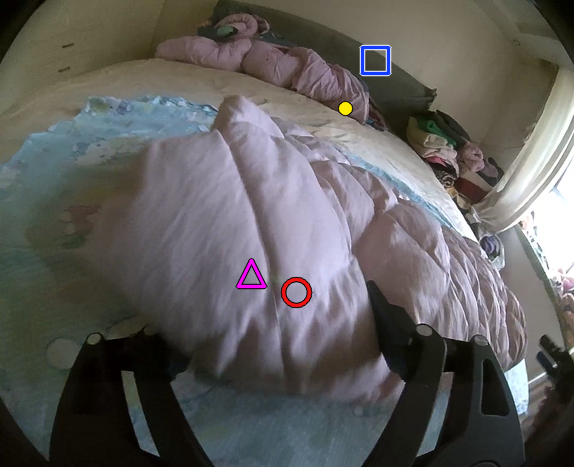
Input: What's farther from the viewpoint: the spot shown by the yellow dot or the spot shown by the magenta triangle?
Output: the spot shown by the yellow dot
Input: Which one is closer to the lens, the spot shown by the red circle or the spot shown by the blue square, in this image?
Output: the spot shown by the red circle
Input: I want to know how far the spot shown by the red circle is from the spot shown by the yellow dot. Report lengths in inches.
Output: 50.7 inches
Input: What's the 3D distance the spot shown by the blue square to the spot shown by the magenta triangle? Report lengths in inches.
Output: 84.2 inches
